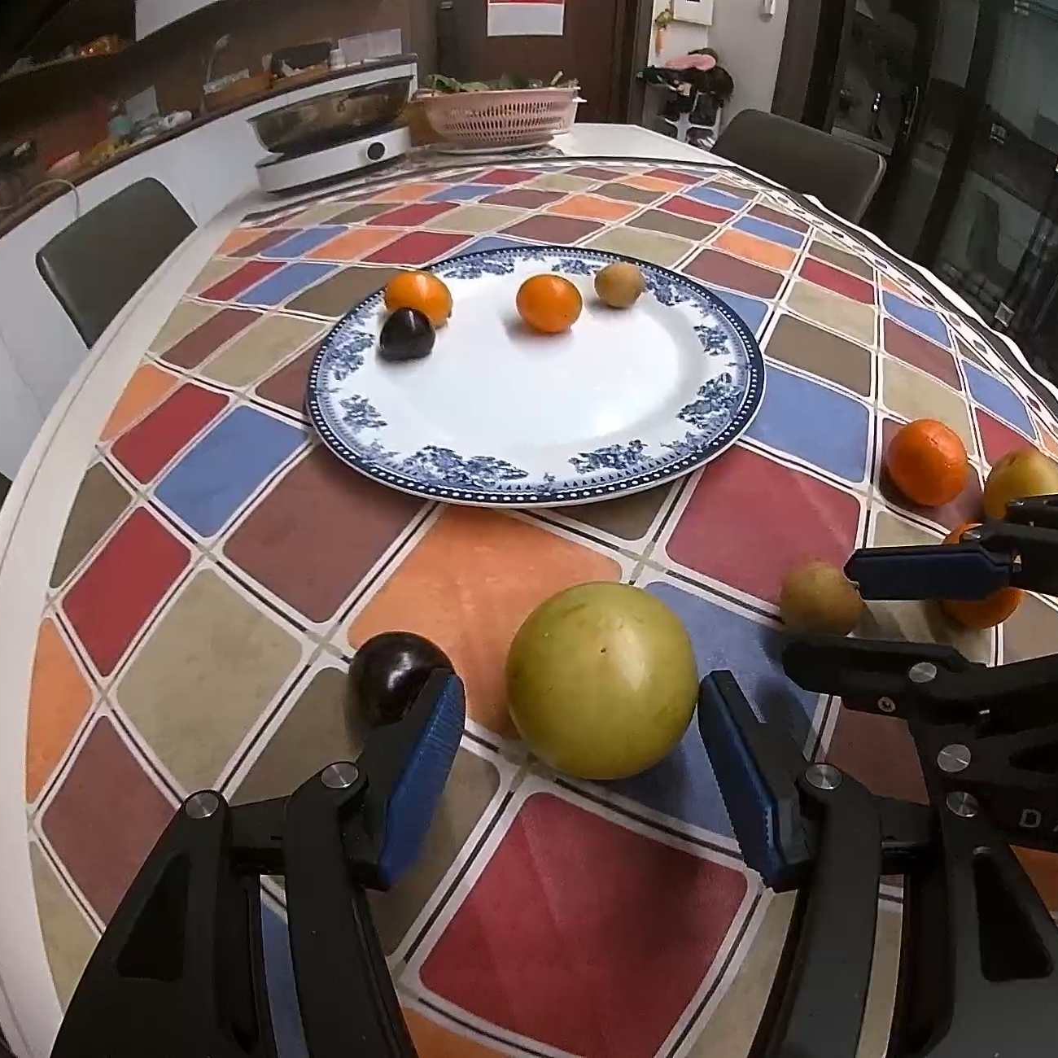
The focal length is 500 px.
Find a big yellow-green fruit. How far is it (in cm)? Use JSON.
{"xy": [601, 679], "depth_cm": 10.4}
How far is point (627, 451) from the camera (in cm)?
18.2
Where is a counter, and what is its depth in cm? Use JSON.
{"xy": [587, 904], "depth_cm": 10.8}
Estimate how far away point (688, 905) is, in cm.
10.8
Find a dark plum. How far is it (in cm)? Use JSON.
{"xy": [395, 677], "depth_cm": 11.8}
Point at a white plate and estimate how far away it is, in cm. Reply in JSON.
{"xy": [538, 415], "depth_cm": 20.3}
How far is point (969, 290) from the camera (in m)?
0.942
